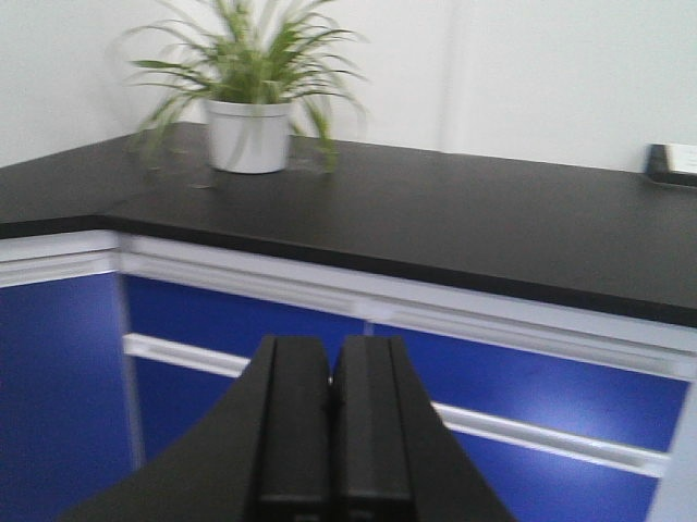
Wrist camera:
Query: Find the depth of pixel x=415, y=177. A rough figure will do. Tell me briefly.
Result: About 106 centimetres from the camera.
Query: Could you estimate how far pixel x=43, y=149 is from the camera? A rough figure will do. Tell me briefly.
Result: Looks like 106 centimetres.
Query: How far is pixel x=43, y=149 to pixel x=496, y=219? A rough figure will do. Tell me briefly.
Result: It comes to 86 centimetres.
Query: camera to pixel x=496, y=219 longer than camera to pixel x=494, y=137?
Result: Nope.
